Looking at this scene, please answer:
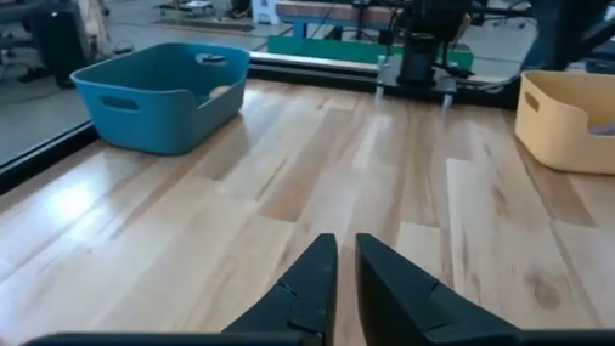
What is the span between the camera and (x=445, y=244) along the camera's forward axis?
1.082 feet

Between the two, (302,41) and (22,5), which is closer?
(302,41)

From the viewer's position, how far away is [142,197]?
376mm

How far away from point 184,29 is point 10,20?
1954 mm

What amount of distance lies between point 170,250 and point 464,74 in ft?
1.853

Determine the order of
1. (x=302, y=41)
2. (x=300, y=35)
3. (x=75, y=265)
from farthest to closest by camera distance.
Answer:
1. (x=300, y=35)
2. (x=302, y=41)
3. (x=75, y=265)

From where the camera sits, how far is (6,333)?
241 mm

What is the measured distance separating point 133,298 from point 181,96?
21.1cm

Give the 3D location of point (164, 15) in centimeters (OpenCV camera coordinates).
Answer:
(-190.4, -210.5, 530.4)

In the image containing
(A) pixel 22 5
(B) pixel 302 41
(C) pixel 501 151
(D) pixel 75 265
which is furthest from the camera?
(A) pixel 22 5

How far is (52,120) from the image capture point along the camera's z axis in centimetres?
264.6

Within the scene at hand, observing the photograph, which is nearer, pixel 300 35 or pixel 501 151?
pixel 501 151

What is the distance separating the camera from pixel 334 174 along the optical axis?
1.401 ft

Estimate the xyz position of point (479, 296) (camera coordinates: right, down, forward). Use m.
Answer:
(0.124, 0.090, 0.279)

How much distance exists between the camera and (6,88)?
3105 millimetres

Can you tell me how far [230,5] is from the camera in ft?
17.545

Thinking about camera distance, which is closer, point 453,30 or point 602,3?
point 602,3

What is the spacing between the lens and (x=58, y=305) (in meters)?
0.262

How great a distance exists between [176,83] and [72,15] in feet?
10.156

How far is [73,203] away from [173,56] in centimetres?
28.5

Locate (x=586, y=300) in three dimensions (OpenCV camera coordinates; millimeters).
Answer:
(203, 93, 278)

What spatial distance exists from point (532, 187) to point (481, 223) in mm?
104

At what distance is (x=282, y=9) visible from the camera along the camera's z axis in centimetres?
165.8
